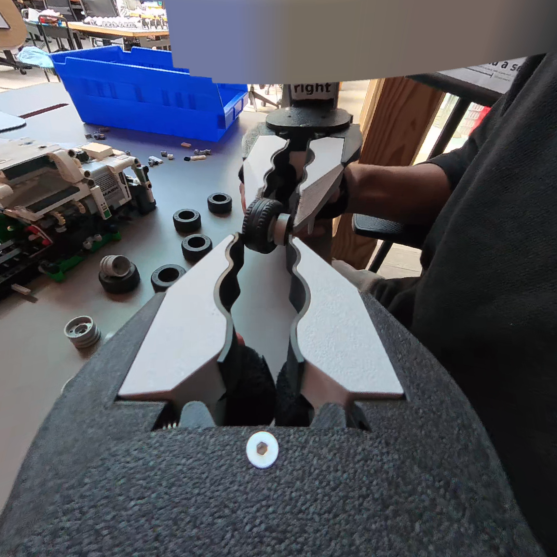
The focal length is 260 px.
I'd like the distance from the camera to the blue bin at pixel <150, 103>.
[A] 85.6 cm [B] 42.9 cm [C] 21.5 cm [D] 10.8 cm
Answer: [B] 42.9 cm
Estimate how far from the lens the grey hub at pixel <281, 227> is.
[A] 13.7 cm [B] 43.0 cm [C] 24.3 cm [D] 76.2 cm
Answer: [A] 13.7 cm
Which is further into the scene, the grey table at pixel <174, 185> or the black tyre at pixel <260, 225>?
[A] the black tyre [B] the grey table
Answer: [B] the grey table
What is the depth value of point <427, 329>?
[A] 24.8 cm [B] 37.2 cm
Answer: [A] 24.8 cm
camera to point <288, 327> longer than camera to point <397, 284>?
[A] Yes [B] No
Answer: [B] No
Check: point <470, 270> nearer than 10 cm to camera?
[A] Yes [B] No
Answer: [B] No
